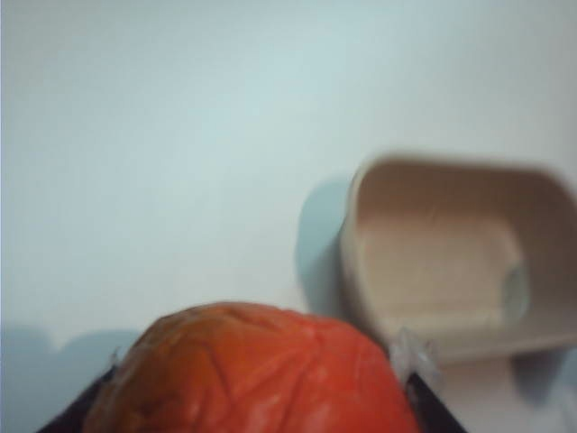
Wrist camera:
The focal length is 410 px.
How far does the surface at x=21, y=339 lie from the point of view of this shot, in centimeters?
18.9
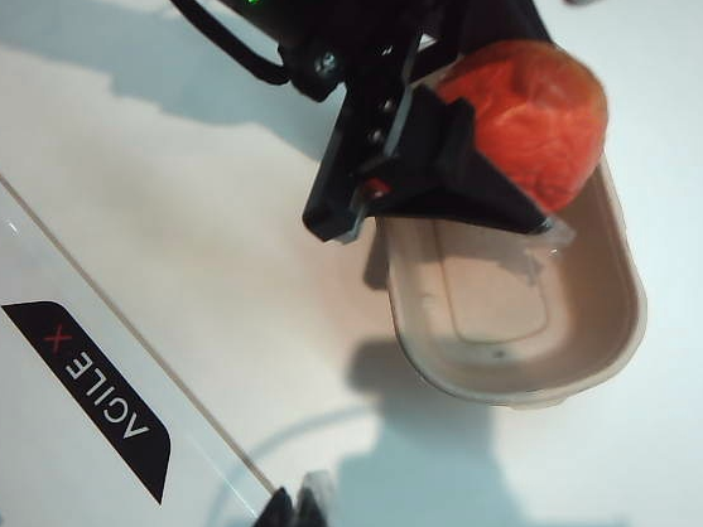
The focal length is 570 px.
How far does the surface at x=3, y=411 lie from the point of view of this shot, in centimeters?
32.5
